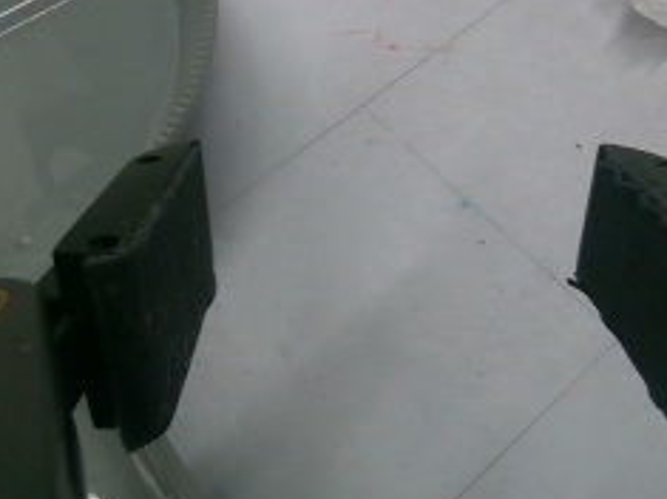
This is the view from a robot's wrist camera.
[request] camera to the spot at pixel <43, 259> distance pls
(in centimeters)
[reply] Approx. 16.8 centimeters.
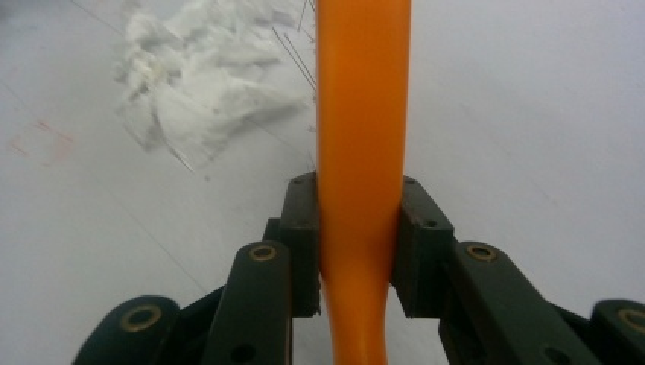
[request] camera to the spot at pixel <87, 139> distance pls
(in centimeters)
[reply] Approx. 22.7 centimeters.
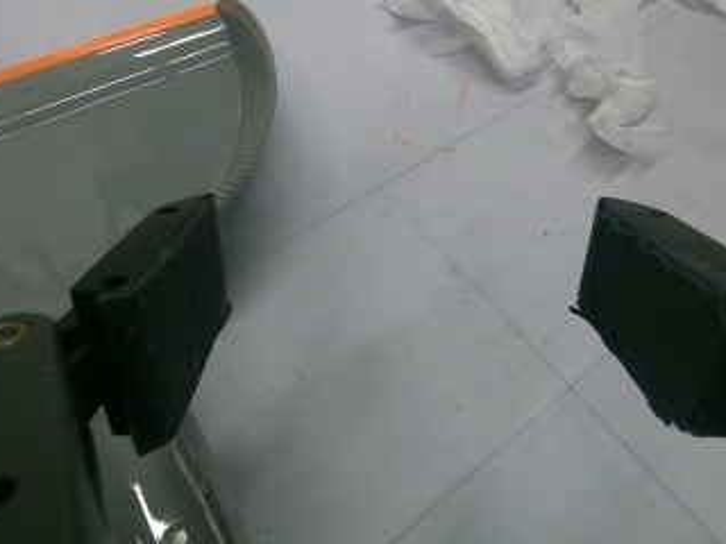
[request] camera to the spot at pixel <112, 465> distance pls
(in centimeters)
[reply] Approx. 13.2 centimeters.
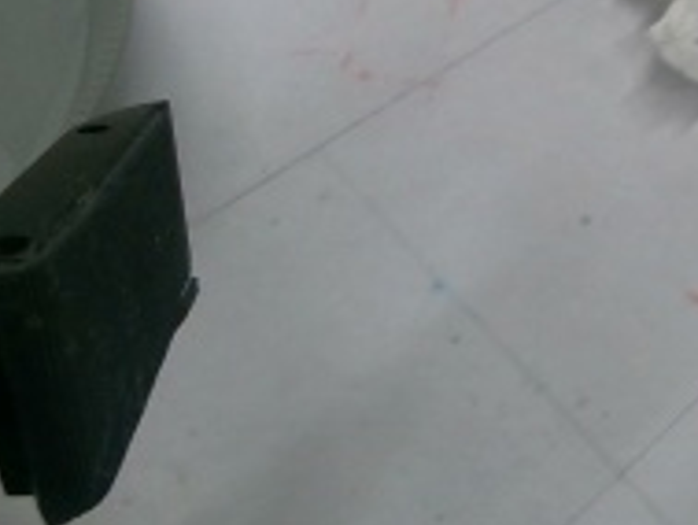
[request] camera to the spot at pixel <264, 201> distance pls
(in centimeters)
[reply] Approx. 17.5 centimeters.
